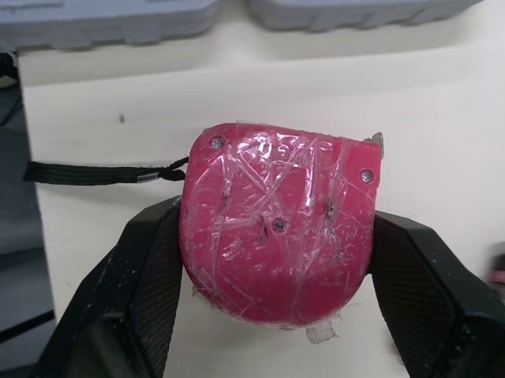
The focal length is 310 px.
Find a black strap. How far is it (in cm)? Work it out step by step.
Pixel: (95, 172)
Edge pixels: (23, 174), (180, 170)
Span in the image = sqrt((180 - 23)^2 + (174 - 170)^2) = 157 px
Physical span ≈ 5.6 cm
Distance = focal length * physical span / span in the image = 310 * 5.6 / 157 = 11.1 cm
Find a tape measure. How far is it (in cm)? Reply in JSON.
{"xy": [275, 228], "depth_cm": 8.3}
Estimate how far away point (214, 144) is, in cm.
8.9
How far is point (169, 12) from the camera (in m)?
0.104
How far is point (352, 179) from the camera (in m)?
0.089
